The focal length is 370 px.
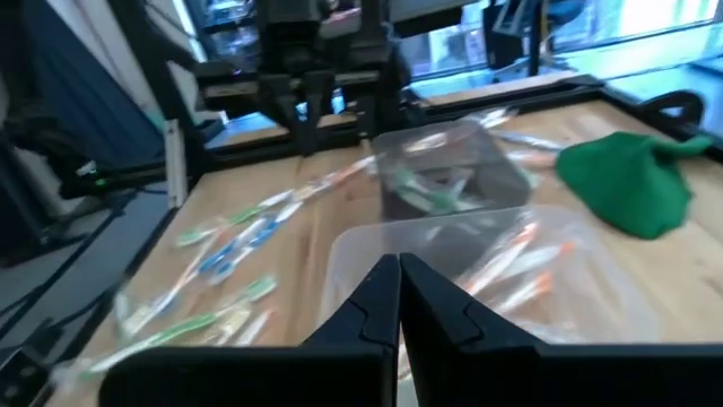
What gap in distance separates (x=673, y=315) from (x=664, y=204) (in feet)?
0.436

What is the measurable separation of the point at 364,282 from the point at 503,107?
65.1 centimetres

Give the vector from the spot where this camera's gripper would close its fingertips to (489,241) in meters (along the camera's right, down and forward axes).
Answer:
(0.096, 0.015, 0.214)

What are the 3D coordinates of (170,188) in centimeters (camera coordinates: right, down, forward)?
(-32.8, -2.5, 59.8)

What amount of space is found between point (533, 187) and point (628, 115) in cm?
25.9

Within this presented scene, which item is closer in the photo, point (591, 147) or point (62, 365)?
point (62, 365)

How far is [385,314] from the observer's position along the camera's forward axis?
0.067 metres

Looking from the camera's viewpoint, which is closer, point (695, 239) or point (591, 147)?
point (695, 239)

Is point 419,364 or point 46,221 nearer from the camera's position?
point 419,364

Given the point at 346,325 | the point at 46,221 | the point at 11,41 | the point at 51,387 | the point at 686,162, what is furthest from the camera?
the point at 46,221

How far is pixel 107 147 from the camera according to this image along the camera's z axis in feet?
8.219

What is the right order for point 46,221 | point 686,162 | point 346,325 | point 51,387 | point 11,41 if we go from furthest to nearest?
point 46,221, point 11,41, point 686,162, point 51,387, point 346,325

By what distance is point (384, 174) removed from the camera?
49.9 cm

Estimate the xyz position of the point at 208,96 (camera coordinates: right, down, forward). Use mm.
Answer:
(-150, -100, 340)

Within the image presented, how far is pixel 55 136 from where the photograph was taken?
65.2 centimetres

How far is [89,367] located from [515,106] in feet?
2.265

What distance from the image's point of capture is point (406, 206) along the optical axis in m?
0.466

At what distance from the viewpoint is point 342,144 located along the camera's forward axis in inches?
26.24

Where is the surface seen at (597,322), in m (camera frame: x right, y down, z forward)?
(0.183, 0.096, 0.292)

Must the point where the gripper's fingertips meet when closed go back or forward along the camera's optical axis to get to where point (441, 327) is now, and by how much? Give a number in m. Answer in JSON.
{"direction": "back", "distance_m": 0.046}

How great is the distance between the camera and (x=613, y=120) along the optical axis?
56.9 cm

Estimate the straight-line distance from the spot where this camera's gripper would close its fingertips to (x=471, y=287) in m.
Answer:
0.192

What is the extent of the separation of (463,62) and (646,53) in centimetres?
164.1

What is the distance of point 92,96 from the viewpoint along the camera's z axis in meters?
2.514

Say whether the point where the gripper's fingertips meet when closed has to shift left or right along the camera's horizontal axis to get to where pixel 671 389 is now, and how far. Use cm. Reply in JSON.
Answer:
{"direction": "right", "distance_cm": 1.9}

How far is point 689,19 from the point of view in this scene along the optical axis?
3.627 metres

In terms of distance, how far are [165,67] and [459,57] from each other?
139.16 inches
